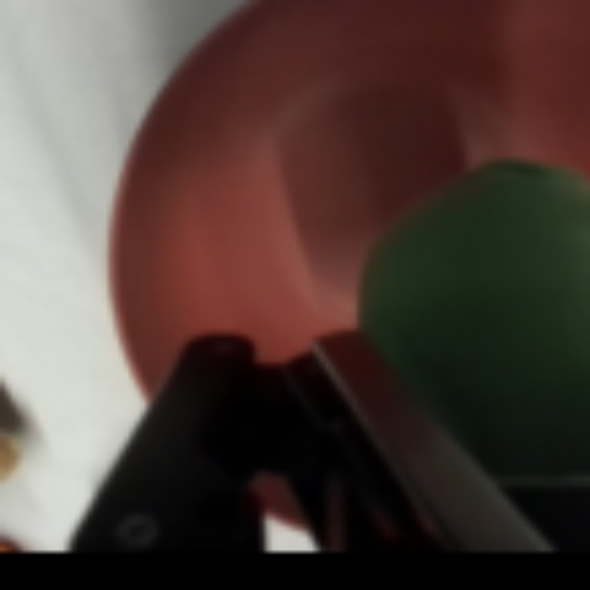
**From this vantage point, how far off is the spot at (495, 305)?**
11.6 cm

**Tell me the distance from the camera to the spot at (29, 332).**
25.3 cm

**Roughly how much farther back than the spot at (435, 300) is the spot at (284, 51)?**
6.1 cm

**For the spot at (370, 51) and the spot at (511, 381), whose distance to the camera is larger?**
the spot at (370, 51)

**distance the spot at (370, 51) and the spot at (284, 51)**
3.2 cm

